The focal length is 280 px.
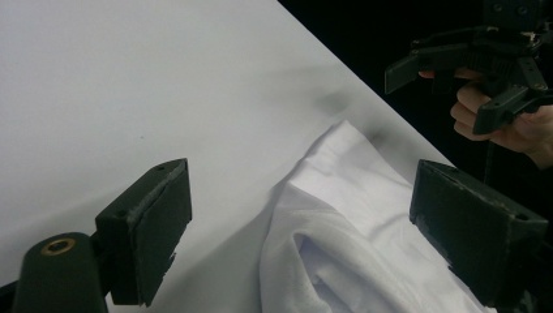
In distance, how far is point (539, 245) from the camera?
0.06 m

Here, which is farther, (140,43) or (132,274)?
(140,43)

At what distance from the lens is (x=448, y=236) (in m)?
0.08

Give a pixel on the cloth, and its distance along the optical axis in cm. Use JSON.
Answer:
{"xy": [352, 228], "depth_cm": 13.8}

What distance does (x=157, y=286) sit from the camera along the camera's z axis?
0.07m

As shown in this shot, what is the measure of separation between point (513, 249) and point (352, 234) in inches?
2.81

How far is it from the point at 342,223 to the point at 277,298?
0.05m

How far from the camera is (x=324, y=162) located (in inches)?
9.04

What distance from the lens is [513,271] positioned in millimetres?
62

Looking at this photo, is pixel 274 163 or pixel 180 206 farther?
pixel 274 163

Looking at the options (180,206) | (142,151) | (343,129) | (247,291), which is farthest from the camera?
(343,129)

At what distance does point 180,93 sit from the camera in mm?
192

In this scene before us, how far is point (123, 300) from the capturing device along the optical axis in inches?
2.59

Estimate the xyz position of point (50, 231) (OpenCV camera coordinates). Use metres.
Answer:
(-0.083, 0.027, 0.103)

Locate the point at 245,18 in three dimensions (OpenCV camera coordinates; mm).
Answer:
(-37, -168, 343)

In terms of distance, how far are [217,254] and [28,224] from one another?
7.2 centimetres

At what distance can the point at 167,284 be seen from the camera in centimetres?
11.2

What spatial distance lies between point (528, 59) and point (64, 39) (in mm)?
331
